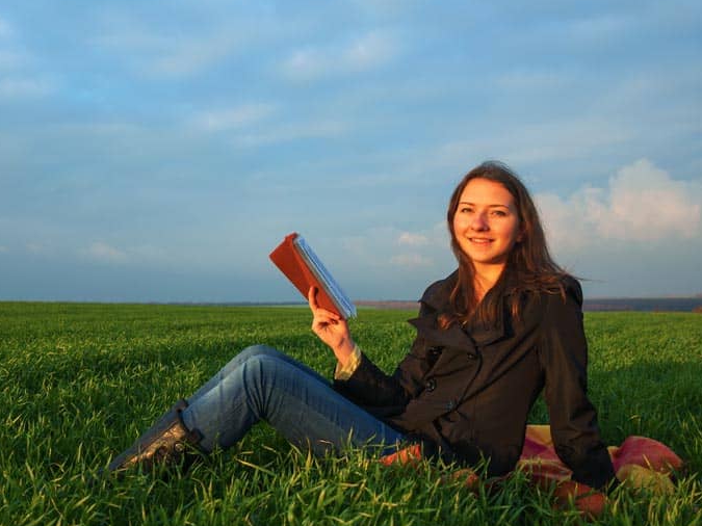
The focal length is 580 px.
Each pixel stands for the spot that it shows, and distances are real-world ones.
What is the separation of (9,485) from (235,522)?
1425mm

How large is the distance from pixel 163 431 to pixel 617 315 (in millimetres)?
30249

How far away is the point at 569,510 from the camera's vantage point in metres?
2.86

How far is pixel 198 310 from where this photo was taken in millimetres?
35119

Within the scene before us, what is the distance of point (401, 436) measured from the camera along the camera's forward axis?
3.41 metres

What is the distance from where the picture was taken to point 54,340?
1105 centimetres

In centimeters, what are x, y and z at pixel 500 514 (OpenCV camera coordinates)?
(77, 130, 296)

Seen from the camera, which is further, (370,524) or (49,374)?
(49,374)

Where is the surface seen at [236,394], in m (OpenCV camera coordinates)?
(-0.63, 0.73, 3.25)

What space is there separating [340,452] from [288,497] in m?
0.56

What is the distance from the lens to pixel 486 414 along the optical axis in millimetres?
3253

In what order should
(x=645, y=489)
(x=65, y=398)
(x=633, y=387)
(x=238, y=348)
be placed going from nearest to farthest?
(x=645, y=489) < (x=65, y=398) < (x=633, y=387) < (x=238, y=348)

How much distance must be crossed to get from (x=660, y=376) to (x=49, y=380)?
783 cm

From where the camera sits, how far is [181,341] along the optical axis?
10.7 metres

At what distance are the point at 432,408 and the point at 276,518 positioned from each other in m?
1.14

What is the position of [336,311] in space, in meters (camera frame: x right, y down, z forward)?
(-0.09, 0.29, 3.51)

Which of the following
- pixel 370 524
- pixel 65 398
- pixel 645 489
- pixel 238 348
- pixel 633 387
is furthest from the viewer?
pixel 238 348

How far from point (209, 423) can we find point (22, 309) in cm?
2948

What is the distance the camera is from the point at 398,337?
12969 mm

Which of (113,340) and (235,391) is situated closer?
(235,391)

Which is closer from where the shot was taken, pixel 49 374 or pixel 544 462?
pixel 544 462

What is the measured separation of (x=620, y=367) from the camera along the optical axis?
852 cm

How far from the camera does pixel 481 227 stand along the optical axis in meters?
3.44
